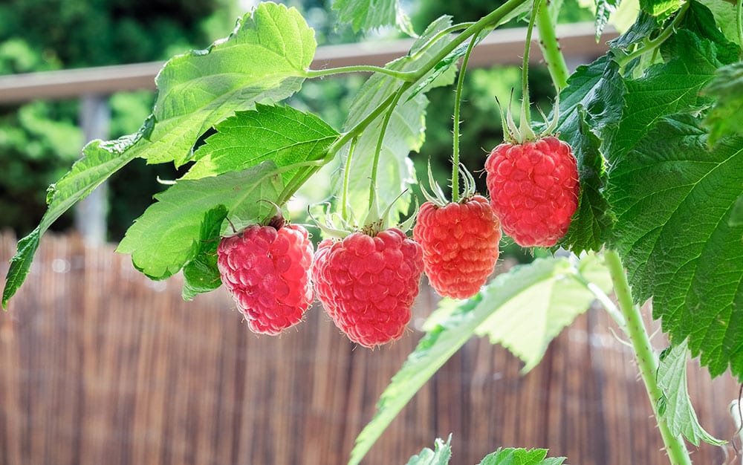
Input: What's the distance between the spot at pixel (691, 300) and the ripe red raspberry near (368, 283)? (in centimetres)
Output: The distance from the spot at pixel (691, 300) to the ripe red raspberry near (368, 283) is 6.0 cm.
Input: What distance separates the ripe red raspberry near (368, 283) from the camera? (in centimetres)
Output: The photo places the ripe red raspberry near (368, 283) at a depth of 24.4 cm.
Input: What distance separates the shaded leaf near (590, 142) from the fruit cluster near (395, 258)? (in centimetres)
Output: The straight-line distance between the shaded leaf near (590, 142) and the fruit cluster near (395, 258) is 4.5 cm.
